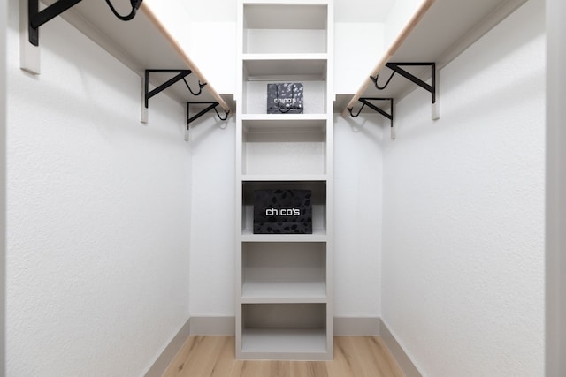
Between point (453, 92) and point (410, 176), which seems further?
point (410, 176)

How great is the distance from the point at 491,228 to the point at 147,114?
1.34 m

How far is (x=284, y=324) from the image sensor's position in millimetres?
1972

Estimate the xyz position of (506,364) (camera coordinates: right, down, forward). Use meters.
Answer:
(0.60, 0.47, 0.82)

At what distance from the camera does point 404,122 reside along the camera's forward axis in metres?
1.60

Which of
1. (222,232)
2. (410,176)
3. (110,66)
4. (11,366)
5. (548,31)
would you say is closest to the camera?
(548,31)

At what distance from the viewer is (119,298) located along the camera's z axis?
1.12 metres

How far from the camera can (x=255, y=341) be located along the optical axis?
1789 mm

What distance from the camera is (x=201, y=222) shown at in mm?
1978

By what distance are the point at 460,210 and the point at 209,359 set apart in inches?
58.1

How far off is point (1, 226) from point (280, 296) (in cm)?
148

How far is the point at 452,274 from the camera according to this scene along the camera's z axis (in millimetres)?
1092

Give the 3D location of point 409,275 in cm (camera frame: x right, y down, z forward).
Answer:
(62, 43, 150)

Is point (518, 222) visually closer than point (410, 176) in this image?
Yes

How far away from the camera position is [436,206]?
1219 mm

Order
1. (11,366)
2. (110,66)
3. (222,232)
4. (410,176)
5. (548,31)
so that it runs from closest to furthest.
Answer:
(548,31) → (11,366) → (110,66) → (410,176) → (222,232)

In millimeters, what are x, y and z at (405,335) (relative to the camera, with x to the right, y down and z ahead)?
(622, 745, 1545)

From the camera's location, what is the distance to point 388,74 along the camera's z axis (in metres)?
1.35

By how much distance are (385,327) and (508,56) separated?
1.58m

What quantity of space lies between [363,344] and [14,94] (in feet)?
6.44

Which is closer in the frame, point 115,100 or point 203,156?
point 115,100

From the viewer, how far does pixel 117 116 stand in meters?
1.11

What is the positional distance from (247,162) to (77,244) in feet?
3.92
